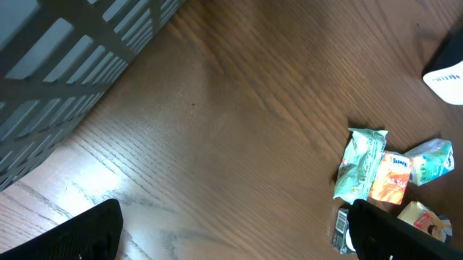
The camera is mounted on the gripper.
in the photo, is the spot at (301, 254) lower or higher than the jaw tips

Lower

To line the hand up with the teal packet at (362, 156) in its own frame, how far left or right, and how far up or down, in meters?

0.184 m right, then 0.107 m down

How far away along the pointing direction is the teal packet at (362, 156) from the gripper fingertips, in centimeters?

21.1 cm

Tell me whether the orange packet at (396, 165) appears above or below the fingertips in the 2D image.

Above

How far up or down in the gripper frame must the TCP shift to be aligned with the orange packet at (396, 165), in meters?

0.129 m down

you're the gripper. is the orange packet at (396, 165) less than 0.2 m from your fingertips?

No

